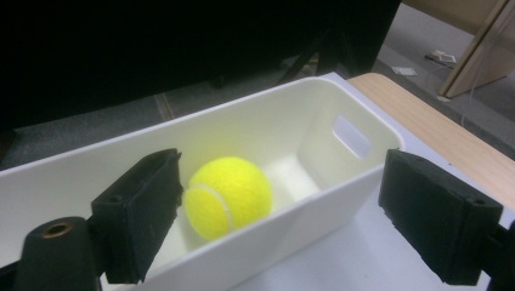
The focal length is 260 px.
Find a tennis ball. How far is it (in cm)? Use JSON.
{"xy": [227, 194], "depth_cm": 18.2}
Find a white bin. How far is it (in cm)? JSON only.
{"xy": [301, 127], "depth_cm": 25.1}
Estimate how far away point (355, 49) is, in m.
1.281
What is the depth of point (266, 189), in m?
0.199
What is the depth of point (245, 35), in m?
1.089
